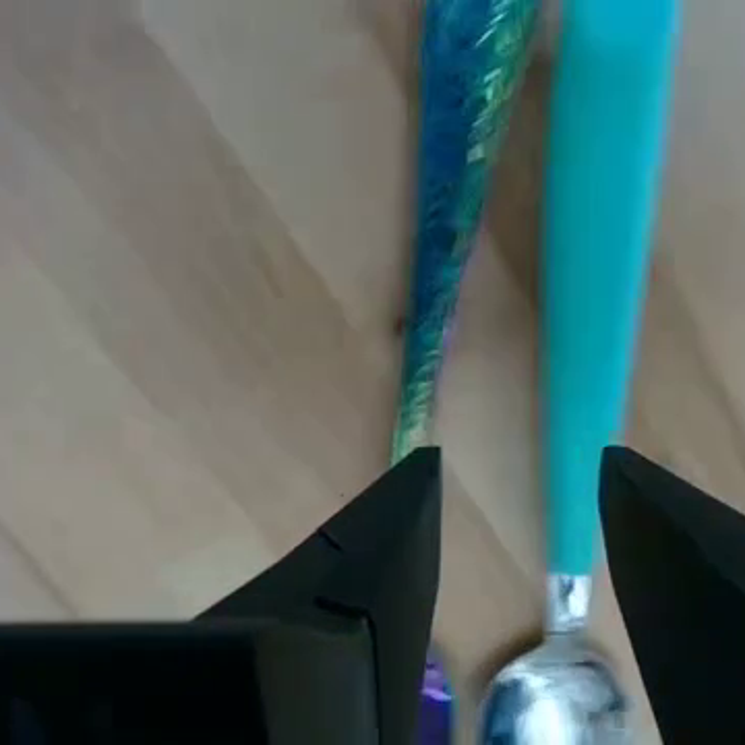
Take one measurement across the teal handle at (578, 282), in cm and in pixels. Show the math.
True size ≈ 1.8 cm
Edge pixels: (543, 278), (644, 290)
Size in the image = √((644 - 543)² + (290 - 278)²) = 102 px
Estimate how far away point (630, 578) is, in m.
0.09
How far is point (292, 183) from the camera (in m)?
0.12
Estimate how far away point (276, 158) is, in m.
0.12
